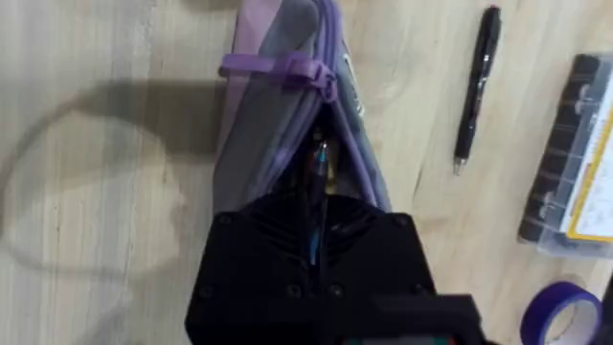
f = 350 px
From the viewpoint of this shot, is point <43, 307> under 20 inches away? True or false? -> true
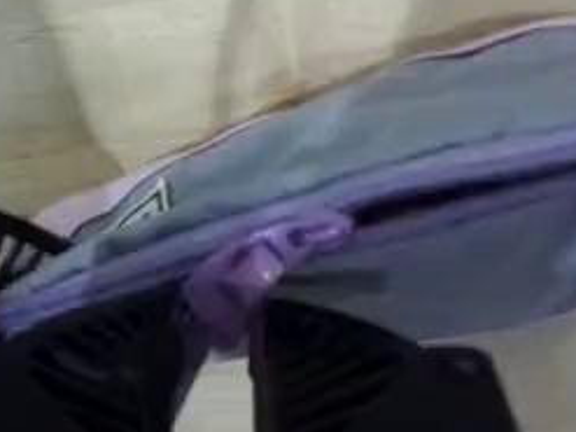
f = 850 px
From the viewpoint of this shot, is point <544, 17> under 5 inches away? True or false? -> false
